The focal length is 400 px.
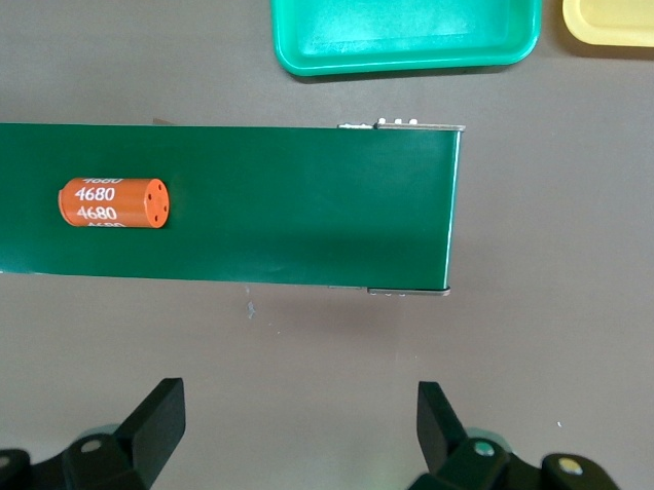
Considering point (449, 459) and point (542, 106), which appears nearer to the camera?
point (449, 459)

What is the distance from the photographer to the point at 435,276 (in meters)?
0.383

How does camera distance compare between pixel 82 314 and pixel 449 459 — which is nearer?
pixel 449 459

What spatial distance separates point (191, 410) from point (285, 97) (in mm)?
407

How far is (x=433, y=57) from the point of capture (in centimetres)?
38.9

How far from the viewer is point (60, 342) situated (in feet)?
1.660

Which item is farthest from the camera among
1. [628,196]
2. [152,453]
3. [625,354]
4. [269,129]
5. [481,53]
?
[625,354]

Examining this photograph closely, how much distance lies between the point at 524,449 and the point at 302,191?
0.436 m

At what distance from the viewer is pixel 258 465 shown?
1.744 ft

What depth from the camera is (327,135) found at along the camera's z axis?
35.9 centimetres

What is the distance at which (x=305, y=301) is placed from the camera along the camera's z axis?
47.2 cm

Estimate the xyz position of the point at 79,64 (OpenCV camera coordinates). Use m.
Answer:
(-0.266, -0.195, 0.427)

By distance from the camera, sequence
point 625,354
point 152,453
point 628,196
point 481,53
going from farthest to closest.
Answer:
point 625,354 → point 628,196 → point 481,53 → point 152,453

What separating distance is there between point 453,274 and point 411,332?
8.5cm

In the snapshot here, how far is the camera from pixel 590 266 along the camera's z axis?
1.448 ft

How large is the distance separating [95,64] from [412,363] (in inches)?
19.39

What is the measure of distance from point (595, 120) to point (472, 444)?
0.425 metres

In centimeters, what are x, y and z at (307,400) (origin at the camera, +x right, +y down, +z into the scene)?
(-2.4, 19.7, 50.3)

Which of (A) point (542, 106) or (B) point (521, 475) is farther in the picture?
(A) point (542, 106)

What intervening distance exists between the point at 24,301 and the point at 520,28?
642 mm

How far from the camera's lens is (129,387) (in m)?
0.515

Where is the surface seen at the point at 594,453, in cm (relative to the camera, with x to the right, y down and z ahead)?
(34.0, 26.5, 49.6)

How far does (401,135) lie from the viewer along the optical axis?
0.356 meters
